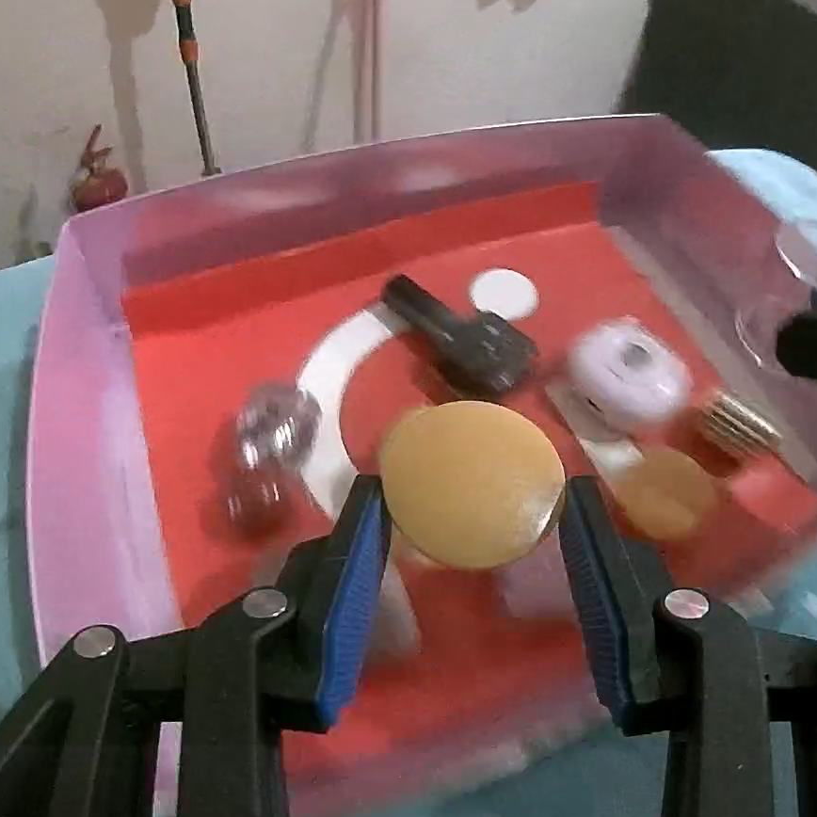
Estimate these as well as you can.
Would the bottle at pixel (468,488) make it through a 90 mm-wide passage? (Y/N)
Y.
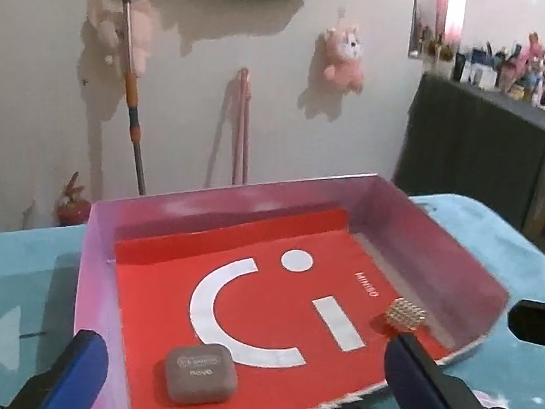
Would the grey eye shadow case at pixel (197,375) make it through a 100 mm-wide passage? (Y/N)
Y.
